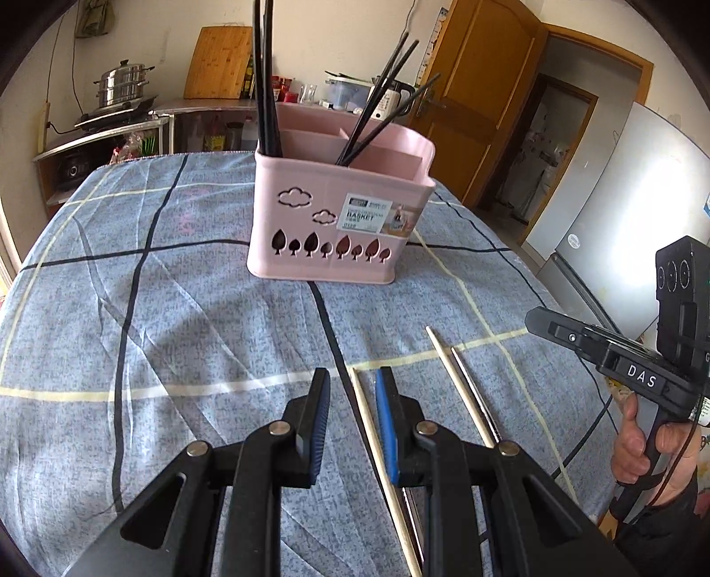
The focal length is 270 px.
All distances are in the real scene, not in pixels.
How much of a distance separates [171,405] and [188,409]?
0.012m

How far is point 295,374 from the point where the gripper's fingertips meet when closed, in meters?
0.061

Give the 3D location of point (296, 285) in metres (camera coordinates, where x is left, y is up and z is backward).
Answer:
(0.048, 0.017, -0.238)

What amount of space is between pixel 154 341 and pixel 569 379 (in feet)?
1.387

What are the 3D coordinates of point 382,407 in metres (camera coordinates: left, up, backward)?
(-0.012, -0.038, -0.096)

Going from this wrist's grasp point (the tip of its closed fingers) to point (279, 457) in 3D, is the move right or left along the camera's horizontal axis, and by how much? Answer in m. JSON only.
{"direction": "left", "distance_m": 0.020}

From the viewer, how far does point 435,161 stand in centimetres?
140.7

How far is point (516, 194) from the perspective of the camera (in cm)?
303.5

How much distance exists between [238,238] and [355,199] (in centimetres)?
13.4

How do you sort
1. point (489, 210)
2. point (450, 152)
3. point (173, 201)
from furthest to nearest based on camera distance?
point (489, 210) > point (450, 152) > point (173, 201)

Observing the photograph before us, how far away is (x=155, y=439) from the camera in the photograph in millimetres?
117

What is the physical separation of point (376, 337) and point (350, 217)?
0.325ft

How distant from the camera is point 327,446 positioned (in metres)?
0.150

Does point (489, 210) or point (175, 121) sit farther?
point (489, 210)

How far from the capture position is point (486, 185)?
1672 millimetres

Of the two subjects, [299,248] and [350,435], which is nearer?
[350,435]

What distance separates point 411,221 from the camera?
22.5 centimetres

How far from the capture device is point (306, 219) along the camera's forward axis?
207 millimetres

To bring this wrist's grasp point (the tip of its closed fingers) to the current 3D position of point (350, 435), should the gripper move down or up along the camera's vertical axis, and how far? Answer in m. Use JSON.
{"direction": "down", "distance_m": 0.048}

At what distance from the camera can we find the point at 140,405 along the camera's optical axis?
0.126 m

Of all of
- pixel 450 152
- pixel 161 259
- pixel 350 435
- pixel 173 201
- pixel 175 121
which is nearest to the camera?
pixel 350 435

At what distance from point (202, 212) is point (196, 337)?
0.177 meters

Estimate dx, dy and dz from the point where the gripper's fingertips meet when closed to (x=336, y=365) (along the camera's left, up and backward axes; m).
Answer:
(0.010, -0.009, -0.062)

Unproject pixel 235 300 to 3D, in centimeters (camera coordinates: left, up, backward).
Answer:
(9.2, 0.4, -20.4)

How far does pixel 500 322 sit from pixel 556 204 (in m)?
2.794

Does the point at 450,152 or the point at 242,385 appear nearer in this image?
the point at 242,385

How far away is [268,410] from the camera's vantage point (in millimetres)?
156
